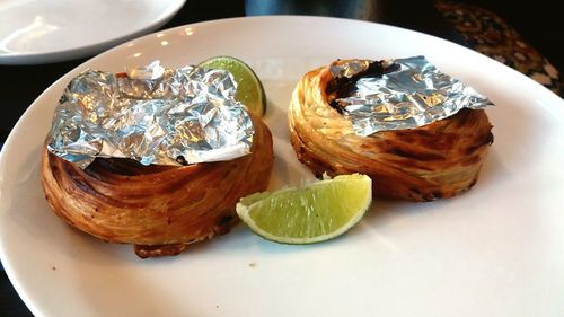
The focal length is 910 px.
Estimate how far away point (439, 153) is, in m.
0.380
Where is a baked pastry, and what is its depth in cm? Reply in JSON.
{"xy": [156, 195], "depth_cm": 35.0}
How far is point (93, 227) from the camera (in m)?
0.353
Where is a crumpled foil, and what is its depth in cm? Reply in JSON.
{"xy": [151, 117], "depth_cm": 37.6}
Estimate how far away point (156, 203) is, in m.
0.350
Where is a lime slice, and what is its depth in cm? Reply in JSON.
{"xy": [308, 210], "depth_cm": 36.4}
